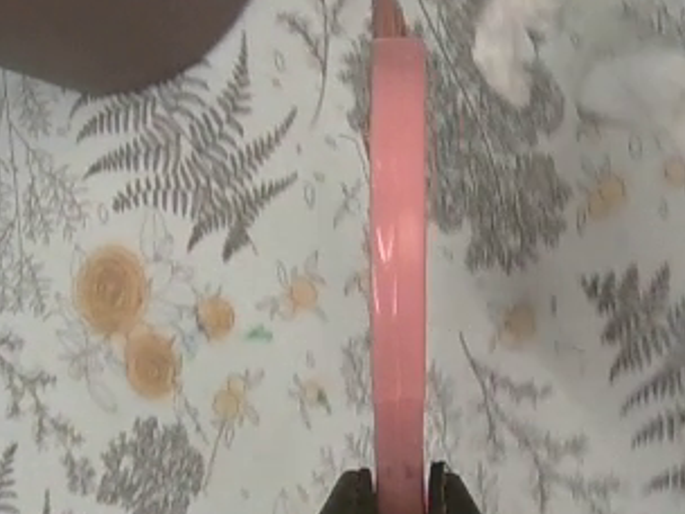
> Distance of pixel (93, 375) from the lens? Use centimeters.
roughly 41.7 centimeters
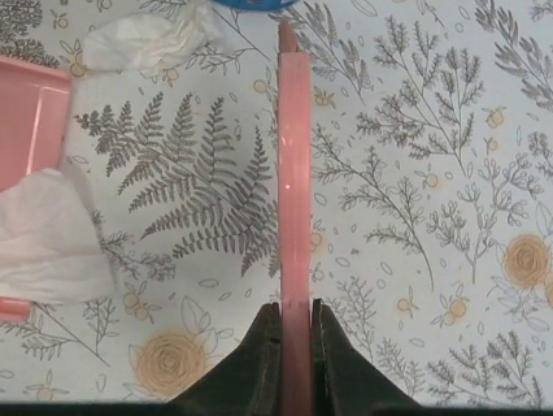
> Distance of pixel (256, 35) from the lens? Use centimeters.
roughly 34.1 centimeters
